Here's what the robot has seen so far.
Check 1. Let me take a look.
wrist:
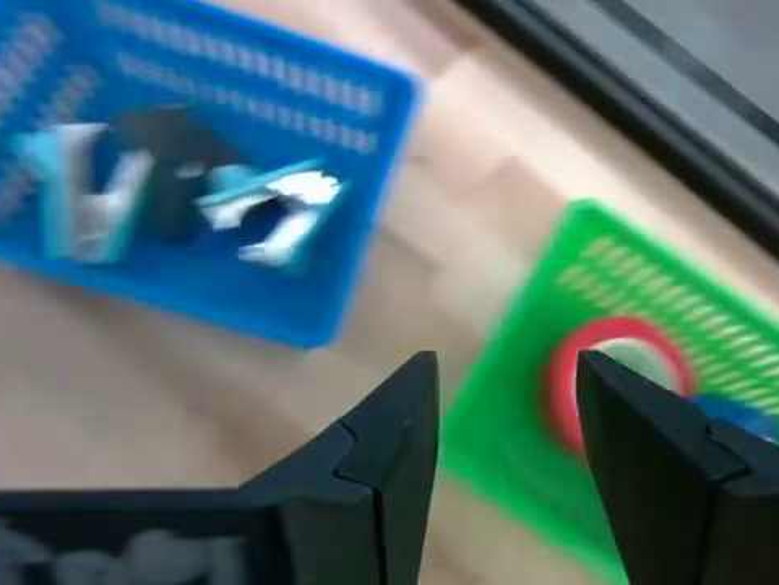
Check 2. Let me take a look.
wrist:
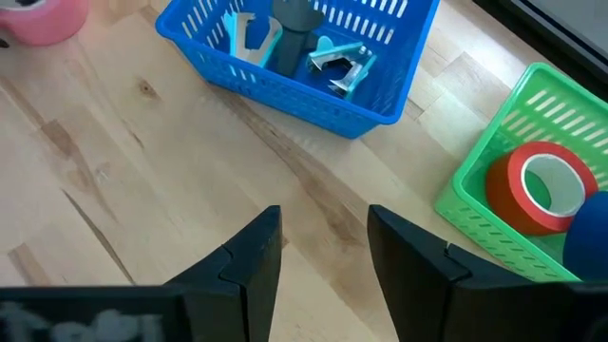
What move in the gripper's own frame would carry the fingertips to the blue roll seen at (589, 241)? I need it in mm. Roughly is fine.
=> right by 151, down by 43, forward by 52
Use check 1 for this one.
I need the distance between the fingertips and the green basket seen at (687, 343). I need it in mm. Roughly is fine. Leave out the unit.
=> 150
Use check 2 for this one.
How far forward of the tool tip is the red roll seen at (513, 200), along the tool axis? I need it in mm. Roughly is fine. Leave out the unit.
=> 78
